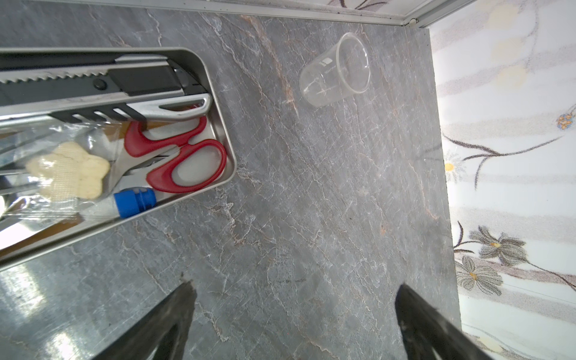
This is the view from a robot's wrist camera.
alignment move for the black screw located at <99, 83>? Left: 4.2 inches and up: 3.2 inches.
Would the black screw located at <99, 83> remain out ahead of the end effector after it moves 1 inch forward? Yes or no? Yes.
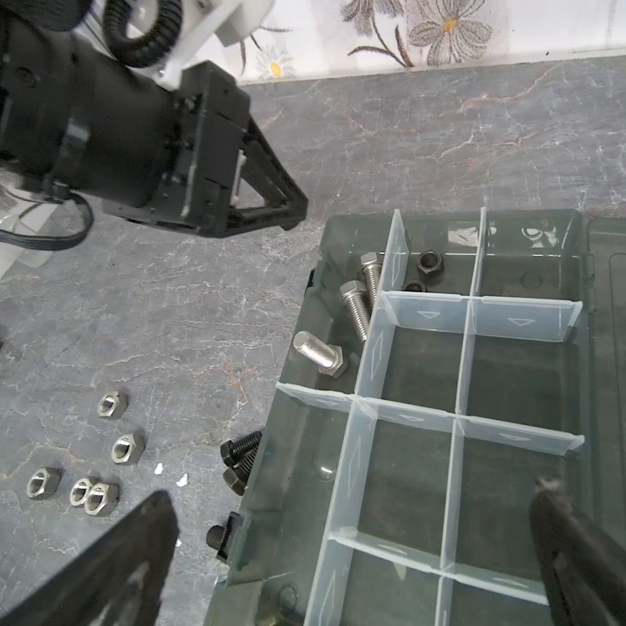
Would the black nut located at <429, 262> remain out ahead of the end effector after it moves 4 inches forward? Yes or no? Yes.
